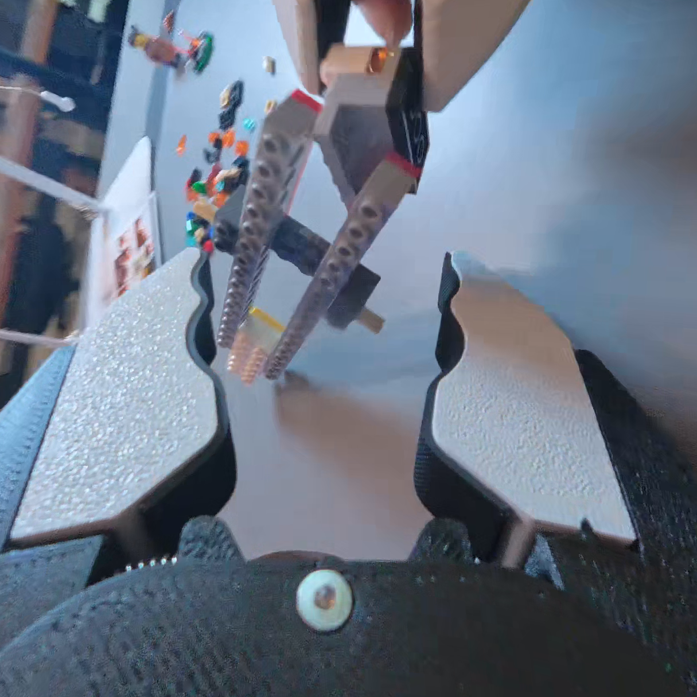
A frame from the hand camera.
Comparing the spot at pixel (259, 17) and the grey table @ (582, 150), the smaller distance from the camera belongs to the grey table @ (582, 150).
Depth-wise, of the spot at pixel (394, 318) and the spot at pixel (106, 622), the nearer is the spot at pixel (106, 622).
The spot at pixel (495, 481) appears at a camera distance of 71 mm.
Along the camera's viewing axis, the spot at pixel (29, 672) is 48 mm out.
